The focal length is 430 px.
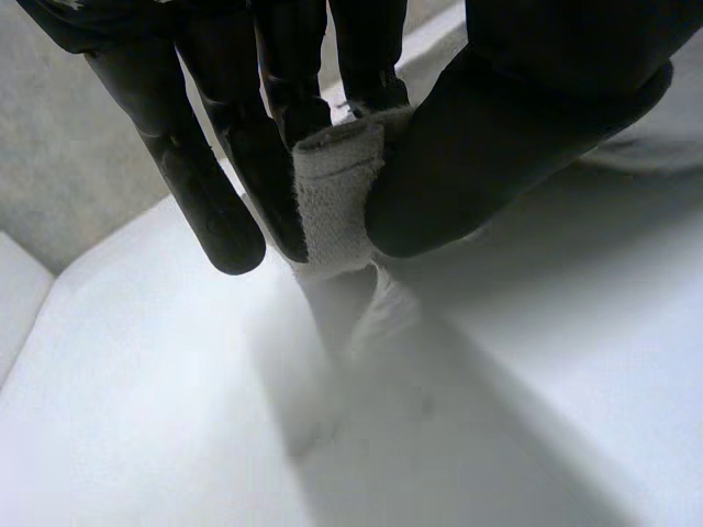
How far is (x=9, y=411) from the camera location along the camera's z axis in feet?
1.211

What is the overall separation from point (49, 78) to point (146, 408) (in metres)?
0.502

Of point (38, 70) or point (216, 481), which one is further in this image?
point (38, 70)

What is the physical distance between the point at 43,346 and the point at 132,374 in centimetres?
19.6

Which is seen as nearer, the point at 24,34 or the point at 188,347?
the point at 188,347

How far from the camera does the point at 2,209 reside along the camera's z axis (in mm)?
587

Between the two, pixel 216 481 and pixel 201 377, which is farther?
pixel 201 377

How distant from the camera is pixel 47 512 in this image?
10.04 inches

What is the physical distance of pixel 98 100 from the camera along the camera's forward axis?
57.9cm

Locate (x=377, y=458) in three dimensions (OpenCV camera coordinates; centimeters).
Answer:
(1.1, 8.2, 18.4)

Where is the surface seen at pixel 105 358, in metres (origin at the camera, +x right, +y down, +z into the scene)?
(-0.205, 0.076, 0.357)

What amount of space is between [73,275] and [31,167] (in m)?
0.156

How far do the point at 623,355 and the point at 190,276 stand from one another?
34.6 cm

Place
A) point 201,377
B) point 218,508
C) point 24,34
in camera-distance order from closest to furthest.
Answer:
point 218,508
point 201,377
point 24,34

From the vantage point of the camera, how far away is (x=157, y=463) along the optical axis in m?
0.239

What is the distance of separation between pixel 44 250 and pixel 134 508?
54.5 cm

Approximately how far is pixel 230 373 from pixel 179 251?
0.236 metres

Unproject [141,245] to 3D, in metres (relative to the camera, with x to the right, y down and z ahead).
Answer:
(-0.266, -0.028, 0.541)

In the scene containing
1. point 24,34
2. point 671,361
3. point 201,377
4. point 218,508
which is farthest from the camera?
point 24,34

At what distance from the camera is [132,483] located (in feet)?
0.780

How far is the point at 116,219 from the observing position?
64.6cm

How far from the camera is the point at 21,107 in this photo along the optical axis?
1.810 ft

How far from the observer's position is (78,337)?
0.414 m
